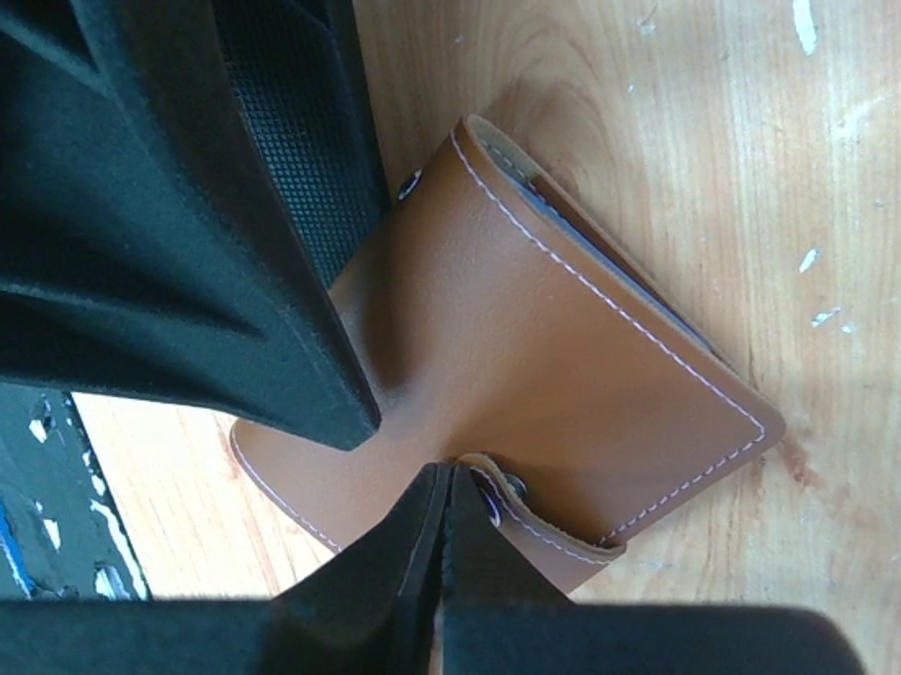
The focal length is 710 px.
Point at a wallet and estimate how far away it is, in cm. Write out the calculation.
Position in the image: (550, 383)
Edge pixels: (343, 272), (624, 546)
Size in the image = sqrt((624 - 343)^2 + (546 - 272)^2) = 392 px
Actual size ≈ 7.8 cm
Depth = focal length * actual size / size in the image = 710 * 7.8 / 392 = 14.1 cm
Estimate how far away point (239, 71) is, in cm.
11.8
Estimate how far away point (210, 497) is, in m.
0.212
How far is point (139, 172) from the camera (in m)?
0.086
